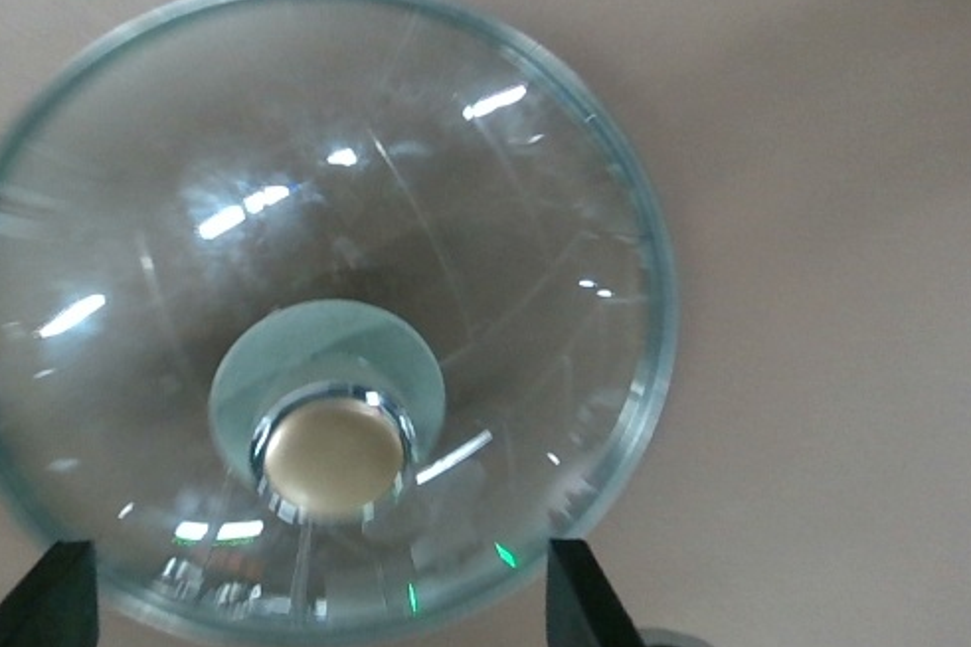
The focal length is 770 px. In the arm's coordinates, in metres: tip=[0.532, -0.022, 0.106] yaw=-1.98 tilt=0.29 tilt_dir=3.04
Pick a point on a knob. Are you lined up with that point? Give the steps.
Knob: pixel (333, 454)
Going straight down, the gripper lands at: (317, 422)
Error right in the picture ~ 0.004 m
Error up in the picture ~ -0.009 m
Picture right, in the arm's axes = (cos(yaw), sin(yaw)) = (cos(-1.98), sin(-1.98)) = (-0.398, -0.917)
Picture up, in the arm's axes = (-sin(yaw), cos(yaw)) = (0.917, -0.398)
Move = error right * picture right + error up * picture up = 0.004 * (-0.398, -0.917) + (-0.009) * (0.917, -0.398) = (-0.010, 0.000) m
New position = tip + move = (0.532, -0.022) + (-0.010, 0.000) = (0.522, -0.022) m
Distance to move = sqrt((-0.010)**2 + 0.000**2) = 0.010 m
Lined up (within 0.02 m)? 0.010 < 0.02, so yes
